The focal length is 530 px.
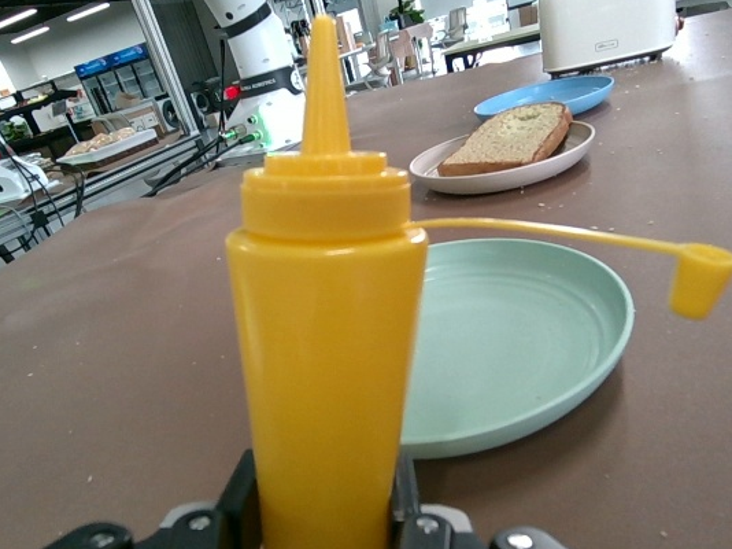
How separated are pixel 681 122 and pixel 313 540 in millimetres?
637

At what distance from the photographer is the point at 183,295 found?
492 mm

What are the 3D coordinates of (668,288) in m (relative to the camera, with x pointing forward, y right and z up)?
(0.308, 0.176, -0.008)

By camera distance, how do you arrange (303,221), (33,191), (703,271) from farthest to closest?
(33,191) > (703,271) > (303,221)

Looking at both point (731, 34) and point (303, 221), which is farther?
point (731, 34)

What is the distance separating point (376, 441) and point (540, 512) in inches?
4.70

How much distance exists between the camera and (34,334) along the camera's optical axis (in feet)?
1.64

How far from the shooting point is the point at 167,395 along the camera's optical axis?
339 millimetres

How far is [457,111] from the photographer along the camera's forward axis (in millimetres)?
991

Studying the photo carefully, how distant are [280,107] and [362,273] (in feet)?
3.34

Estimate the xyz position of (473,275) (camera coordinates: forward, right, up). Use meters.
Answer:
(0.361, 0.073, -0.001)

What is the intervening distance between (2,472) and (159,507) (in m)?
0.13

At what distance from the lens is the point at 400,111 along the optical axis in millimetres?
1156

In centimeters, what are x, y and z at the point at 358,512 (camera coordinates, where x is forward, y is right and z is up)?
(11.6, -0.2, -5.3)

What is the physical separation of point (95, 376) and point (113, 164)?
1612 millimetres

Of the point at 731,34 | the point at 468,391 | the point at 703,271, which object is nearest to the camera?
the point at 703,271

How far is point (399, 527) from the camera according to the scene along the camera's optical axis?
0.12 meters

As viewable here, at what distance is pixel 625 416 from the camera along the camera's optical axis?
8.95 inches

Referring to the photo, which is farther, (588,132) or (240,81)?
(240,81)

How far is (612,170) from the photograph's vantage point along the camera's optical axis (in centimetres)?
50.7

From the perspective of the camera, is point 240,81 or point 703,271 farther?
point 240,81

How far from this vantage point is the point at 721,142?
50.3cm

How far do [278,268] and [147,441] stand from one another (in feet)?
0.83
